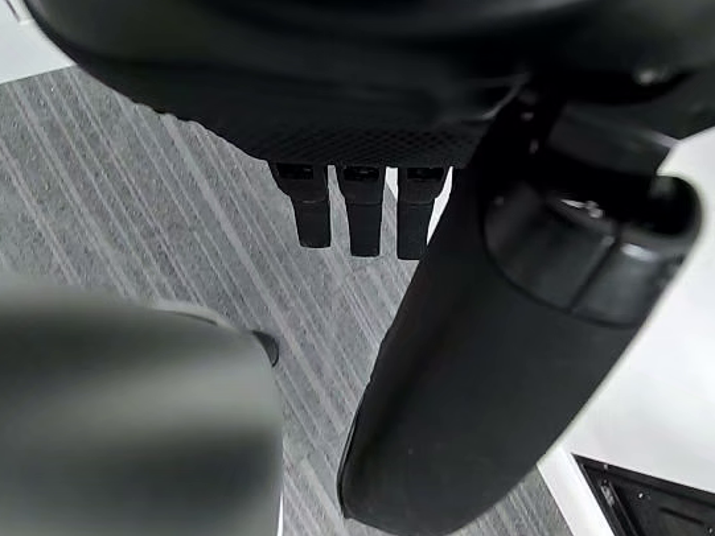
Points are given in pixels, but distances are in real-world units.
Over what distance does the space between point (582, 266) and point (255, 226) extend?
644mm

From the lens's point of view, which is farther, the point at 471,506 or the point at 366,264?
the point at 366,264

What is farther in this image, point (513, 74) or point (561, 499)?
point (561, 499)

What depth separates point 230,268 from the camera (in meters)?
0.63

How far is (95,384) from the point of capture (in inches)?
6.69

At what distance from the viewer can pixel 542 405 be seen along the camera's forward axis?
56mm

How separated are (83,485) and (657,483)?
23.84 inches

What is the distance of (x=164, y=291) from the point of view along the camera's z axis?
23.78 inches

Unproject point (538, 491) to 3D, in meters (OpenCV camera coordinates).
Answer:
(0.330, 0.409, 0.681)

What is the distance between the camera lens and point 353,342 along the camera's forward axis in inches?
25.83

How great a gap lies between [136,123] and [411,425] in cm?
71.0

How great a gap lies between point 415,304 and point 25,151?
0.72 metres

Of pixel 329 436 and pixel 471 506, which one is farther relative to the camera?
pixel 329 436

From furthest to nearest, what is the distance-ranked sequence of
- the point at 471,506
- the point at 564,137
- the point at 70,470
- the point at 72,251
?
the point at 72,251
the point at 70,470
the point at 471,506
the point at 564,137

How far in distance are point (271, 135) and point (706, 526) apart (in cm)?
64.2

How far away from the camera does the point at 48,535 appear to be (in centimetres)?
6.6

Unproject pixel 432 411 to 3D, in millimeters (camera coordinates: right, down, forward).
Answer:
(12, 22, 59)

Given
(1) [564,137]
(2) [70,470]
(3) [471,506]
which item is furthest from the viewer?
(2) [70,470]

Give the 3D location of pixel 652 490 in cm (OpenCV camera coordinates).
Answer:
(38.5, 29.1, 47.4)

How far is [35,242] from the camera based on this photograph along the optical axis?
573 millimetres

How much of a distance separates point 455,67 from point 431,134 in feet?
0.09

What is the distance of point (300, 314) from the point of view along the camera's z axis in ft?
2.12

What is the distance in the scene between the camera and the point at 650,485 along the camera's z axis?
470 millimetres
